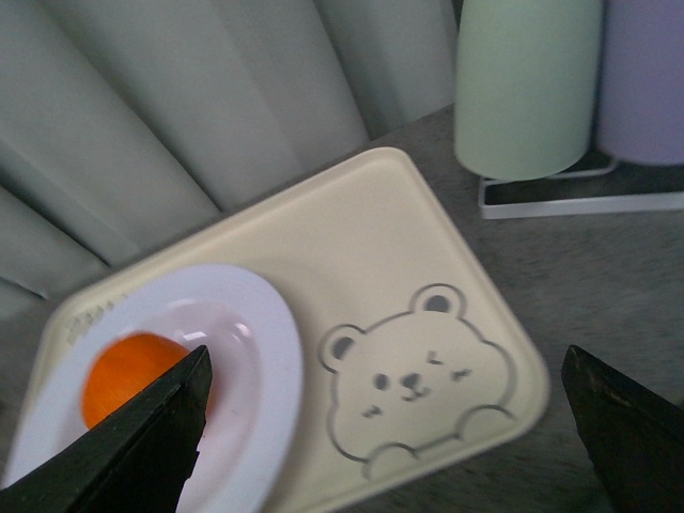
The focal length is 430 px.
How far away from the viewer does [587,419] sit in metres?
0.091

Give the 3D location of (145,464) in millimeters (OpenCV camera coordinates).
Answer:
(-34, 36, 74)

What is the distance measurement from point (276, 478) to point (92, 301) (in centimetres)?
29.9

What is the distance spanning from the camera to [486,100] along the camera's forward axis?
0.755 ft

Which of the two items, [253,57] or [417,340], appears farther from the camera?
[253,57]

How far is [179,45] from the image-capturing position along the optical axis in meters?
0.322

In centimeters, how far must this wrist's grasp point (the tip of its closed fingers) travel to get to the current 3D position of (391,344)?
18.6

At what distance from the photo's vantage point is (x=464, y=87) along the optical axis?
23.8 cm

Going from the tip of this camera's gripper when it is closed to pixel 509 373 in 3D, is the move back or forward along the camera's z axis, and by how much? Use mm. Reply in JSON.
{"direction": "forward", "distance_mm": 141}

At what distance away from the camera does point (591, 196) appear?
0.943 feet

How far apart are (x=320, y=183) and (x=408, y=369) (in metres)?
0.211

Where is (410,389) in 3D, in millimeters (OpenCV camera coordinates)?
(42, 78, 258)

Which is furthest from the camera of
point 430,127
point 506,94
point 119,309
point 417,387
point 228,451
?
point 430,127

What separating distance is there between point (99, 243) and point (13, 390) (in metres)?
0.161

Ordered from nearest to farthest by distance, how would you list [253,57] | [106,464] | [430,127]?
1. [106,464]
2. [253,57]
3. [430,127]

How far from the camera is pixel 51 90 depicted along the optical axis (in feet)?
1.050

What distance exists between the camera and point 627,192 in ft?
0.917

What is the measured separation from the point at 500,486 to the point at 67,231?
453 millimetres

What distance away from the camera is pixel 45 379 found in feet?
1.261

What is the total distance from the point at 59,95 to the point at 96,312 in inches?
8.15

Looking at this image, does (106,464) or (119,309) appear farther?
(119,309)

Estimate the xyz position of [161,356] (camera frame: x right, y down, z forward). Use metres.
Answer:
(-0.119, 0.063, 0.280)

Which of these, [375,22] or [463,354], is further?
[375,22]

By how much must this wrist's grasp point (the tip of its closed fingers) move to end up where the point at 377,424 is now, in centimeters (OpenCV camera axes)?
(1.3, 7.5, 15.3)

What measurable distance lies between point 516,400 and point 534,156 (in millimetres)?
136

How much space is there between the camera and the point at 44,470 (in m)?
0.063

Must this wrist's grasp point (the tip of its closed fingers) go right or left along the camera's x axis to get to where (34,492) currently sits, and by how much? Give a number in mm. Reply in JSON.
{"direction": "left", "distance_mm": 51}
